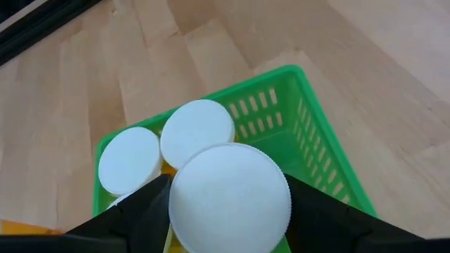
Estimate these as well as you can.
Operator: What depth would a depth sensor at the camera report for the small bright green plastic basket at pixel <272, 105>?
Robot: 17.6cm, roughly.
Operator: how far the white cap at pixel <230, 204> from the small bright green plastic basket at pixel <272, 105>
Robot: About 10.7cm.
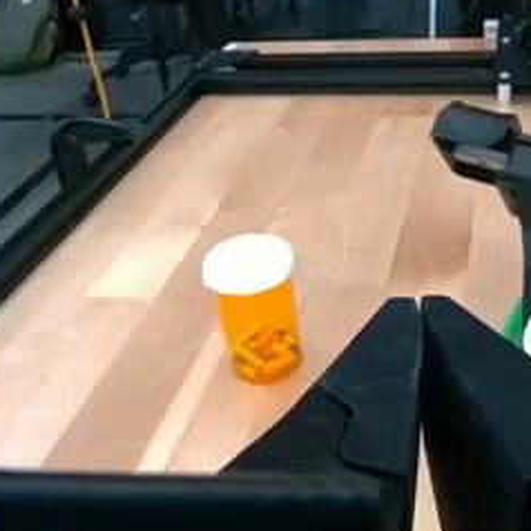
Operator: What depth would a depth sensor at the camera report for the white cap at pixel <248, 262>?
Robot: 35.7cm, roughly.
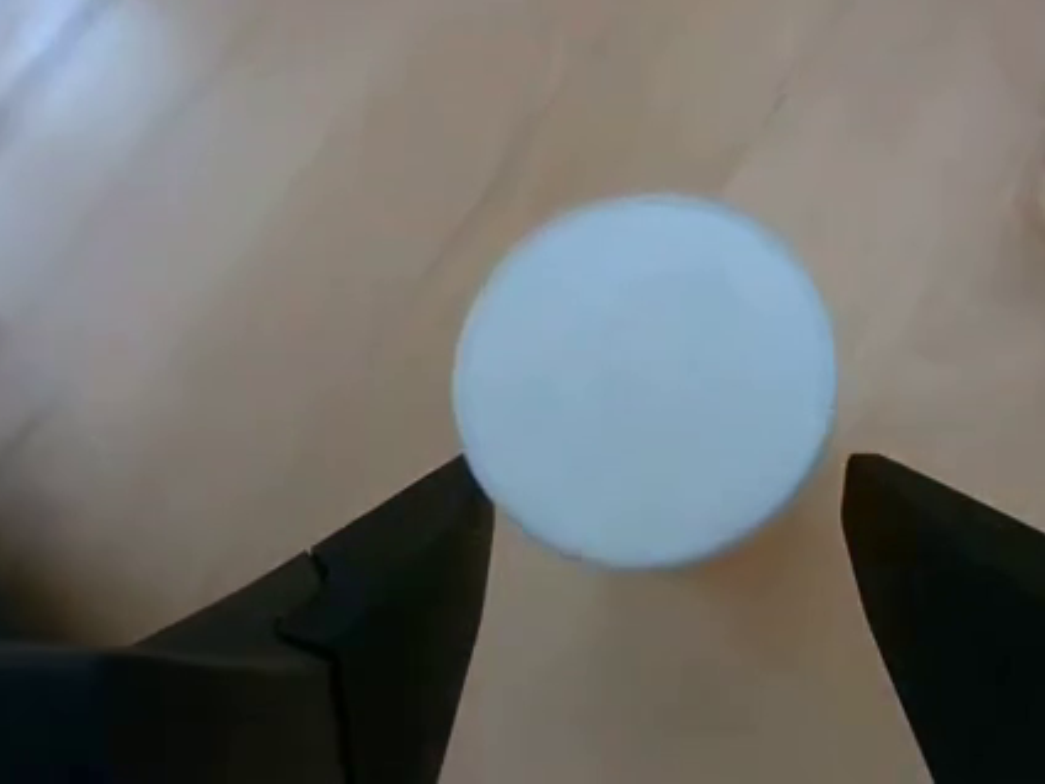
Operator: What depth would a depth sensor at the camera report for the white cap at pixel <646, 351>?
Robot: 8.9cm, roughly.
